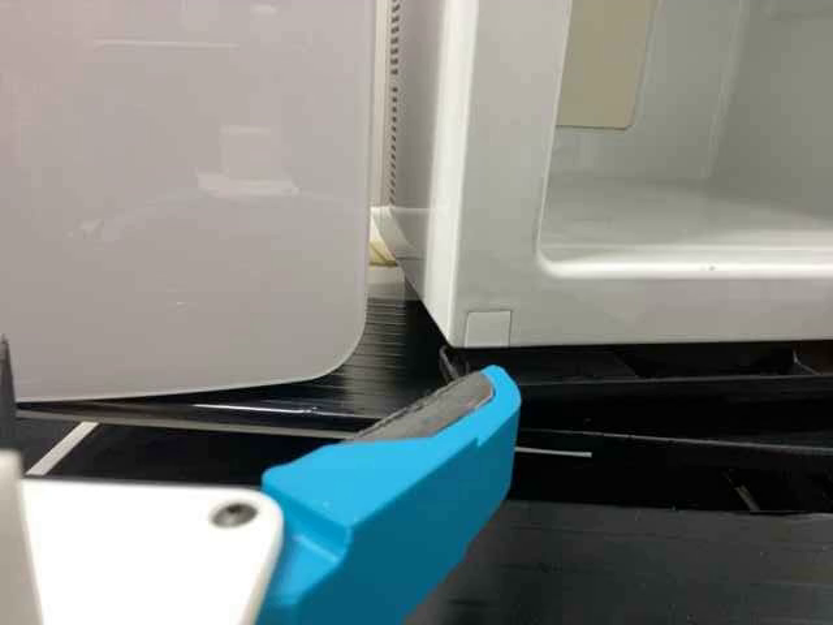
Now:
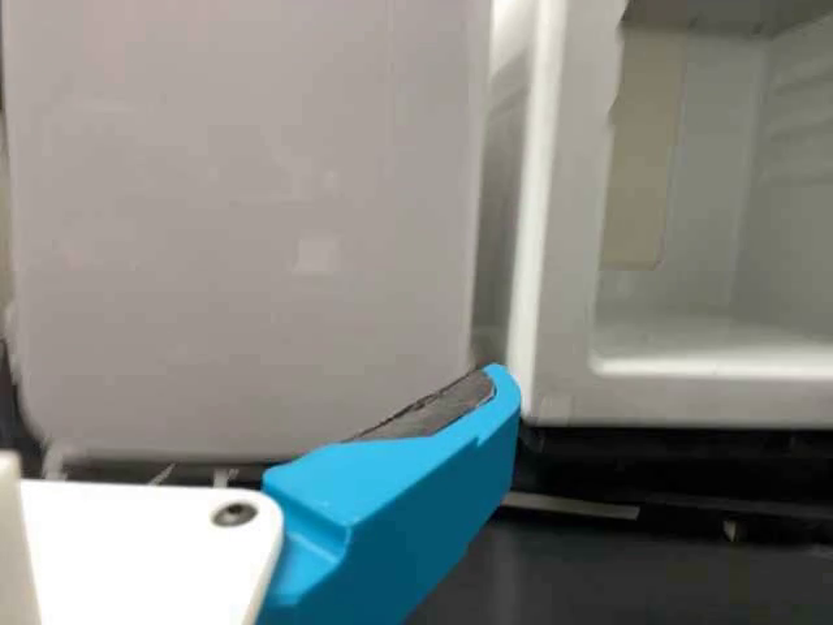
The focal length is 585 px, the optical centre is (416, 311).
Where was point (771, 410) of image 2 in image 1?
[773, 319]
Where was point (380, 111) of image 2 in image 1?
out of view
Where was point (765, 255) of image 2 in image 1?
[760, 113]
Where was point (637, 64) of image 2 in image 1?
out of view
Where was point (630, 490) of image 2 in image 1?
[584, 423]
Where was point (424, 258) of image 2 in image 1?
[293, 112]
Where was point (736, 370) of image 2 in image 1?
[732, 267]
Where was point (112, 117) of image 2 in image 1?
out of view
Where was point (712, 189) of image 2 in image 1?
[703, 27]
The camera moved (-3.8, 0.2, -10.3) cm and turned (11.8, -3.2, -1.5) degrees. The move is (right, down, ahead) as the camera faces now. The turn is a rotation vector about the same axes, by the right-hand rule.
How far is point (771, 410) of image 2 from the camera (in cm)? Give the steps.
Same point in image 1: (773, 319)
Lens distortion: small
With the camera's turn undone = (773, 319) rotated by (-11.8, 3.2, 1.5) degrees = (828, 455)
Parallax in x = 828 - 771 = 57 px
Pixels from centre = 828 - 416 = 412 px
Depth = (focal length * move right - pixels from centre * move ahead) / parallax = (585 * (-3.8) - 412 * (-10.3)) / 57 = (-2223 - (-4243.6)) / 57 = 2020.6 / 57 = 35.4 cm
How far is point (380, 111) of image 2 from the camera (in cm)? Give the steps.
Same point in image 1: out of view, so can't triangulate
Estimated depth ≈ 33.1 cm
